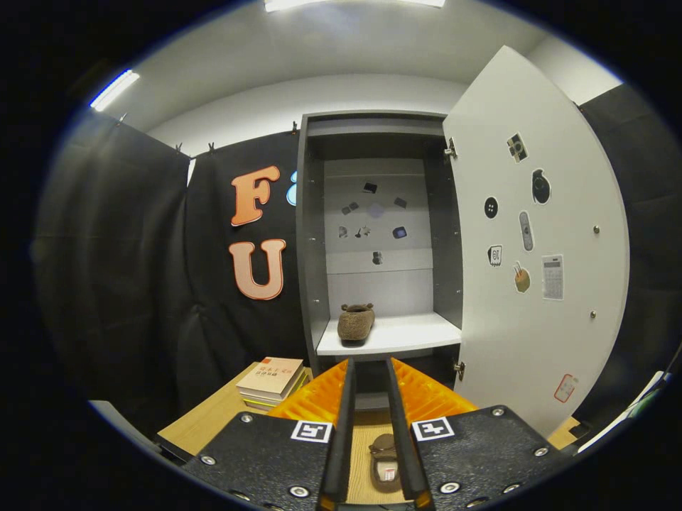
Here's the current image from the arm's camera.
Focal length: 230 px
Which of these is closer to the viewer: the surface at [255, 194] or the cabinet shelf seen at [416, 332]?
cabinet shelf seen at [416, 332]
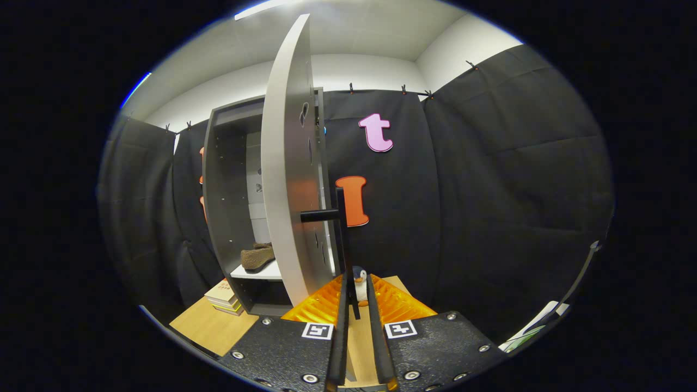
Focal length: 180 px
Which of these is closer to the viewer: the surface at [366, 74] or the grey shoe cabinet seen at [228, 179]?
grey shoe cabinet seen at [228, 179]
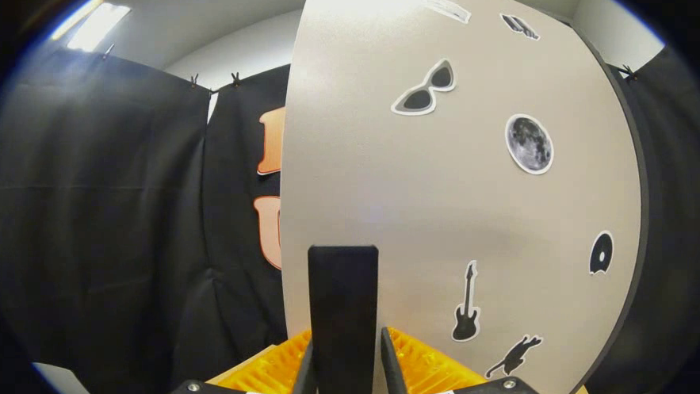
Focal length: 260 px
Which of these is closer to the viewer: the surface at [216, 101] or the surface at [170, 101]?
surface at [170, 101]
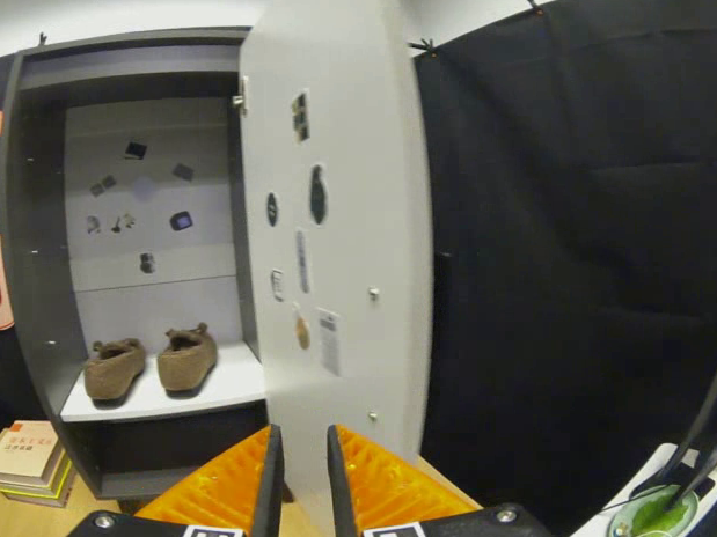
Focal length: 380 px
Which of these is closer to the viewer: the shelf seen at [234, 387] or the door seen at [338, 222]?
door
